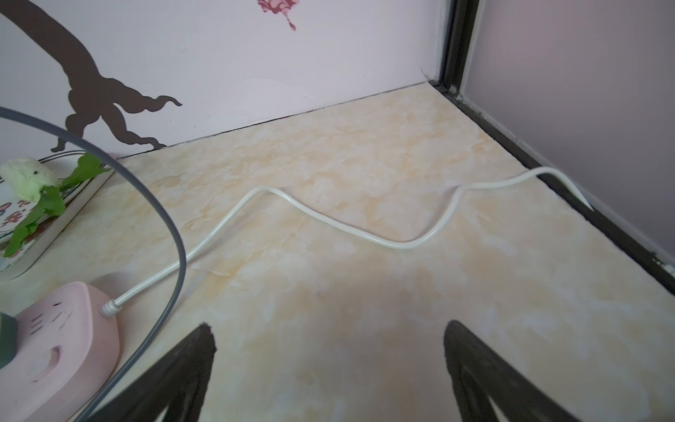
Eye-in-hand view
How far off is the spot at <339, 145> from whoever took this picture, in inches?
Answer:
12.8
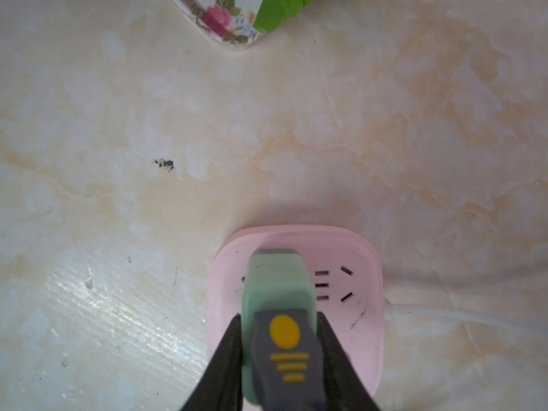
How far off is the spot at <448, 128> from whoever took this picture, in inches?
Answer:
6.2
